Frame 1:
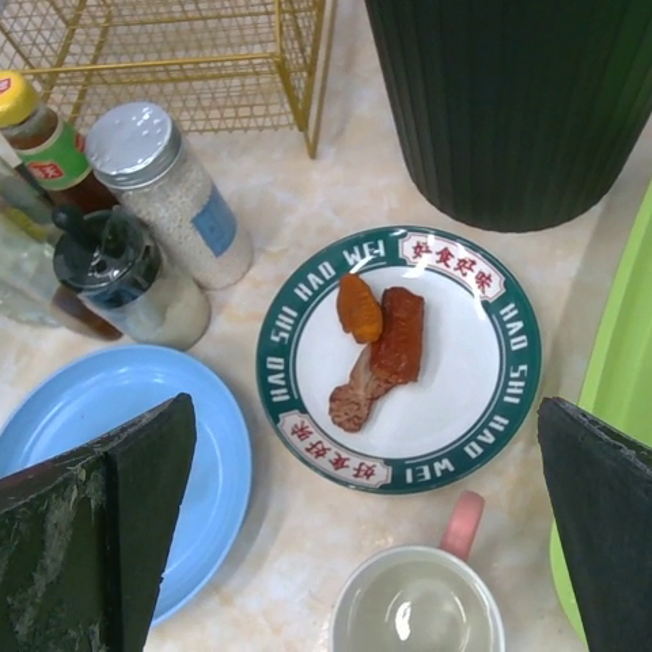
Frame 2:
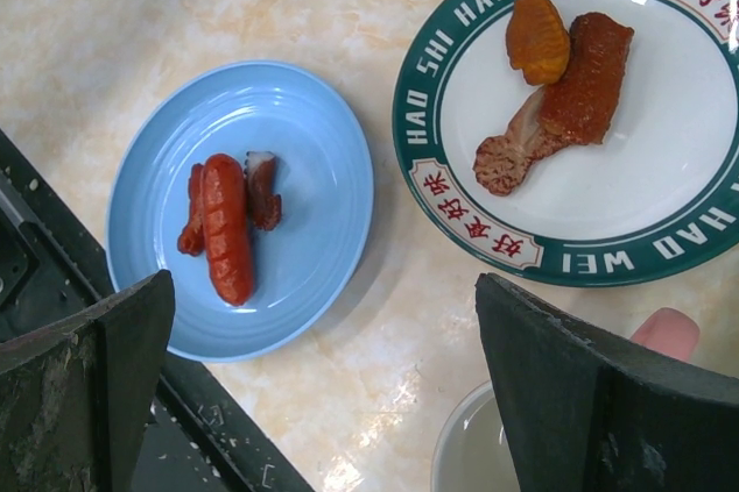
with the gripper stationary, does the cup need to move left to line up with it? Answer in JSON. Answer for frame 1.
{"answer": true}
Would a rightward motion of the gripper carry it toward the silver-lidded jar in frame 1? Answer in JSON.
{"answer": false}
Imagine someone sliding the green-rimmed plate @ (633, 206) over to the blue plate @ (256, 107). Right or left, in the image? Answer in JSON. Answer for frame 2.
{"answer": "left"}
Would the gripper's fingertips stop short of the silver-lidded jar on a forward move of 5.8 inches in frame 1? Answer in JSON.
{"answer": true}
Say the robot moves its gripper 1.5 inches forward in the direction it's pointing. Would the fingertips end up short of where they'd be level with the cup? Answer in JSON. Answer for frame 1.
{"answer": false}
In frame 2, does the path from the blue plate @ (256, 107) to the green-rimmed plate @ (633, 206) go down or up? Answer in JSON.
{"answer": "down"}
